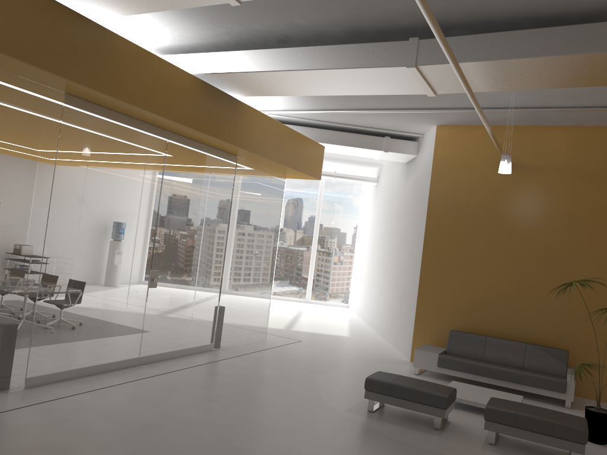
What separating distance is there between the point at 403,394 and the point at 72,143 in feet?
15.8

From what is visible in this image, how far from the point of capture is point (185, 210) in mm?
7857

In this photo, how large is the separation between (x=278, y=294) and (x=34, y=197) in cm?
1261

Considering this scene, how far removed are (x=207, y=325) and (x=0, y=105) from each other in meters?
4.62

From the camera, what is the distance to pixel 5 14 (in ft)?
15.3

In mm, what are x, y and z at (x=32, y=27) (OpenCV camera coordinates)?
(-2528, -1869, 4912)

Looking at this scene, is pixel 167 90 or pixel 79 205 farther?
pixel 167 90

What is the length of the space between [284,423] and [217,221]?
12.7 feet

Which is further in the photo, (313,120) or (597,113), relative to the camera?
(313,120)

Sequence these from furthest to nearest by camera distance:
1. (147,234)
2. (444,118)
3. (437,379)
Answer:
1. (444,118)
2. (437,379)
3. (147,234)

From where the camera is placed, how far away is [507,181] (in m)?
9.37

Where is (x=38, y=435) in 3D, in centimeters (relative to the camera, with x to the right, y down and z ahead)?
(-231, 181, 457)

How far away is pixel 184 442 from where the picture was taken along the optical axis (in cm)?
480

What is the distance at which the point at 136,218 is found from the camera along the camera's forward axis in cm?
698

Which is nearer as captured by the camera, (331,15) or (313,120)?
(331,15)

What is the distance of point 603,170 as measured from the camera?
8710 millimetres

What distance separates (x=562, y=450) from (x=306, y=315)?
925 centimetres

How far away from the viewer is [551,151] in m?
9.08

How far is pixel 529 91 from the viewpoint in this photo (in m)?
7.54

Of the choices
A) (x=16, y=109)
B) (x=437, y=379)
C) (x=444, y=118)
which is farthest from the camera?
(x=444, y=118)

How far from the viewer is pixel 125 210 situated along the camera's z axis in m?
6.80

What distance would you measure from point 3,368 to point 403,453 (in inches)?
165

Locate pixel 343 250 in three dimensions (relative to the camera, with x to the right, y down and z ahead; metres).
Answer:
(1.37, 0.80, 17.96)
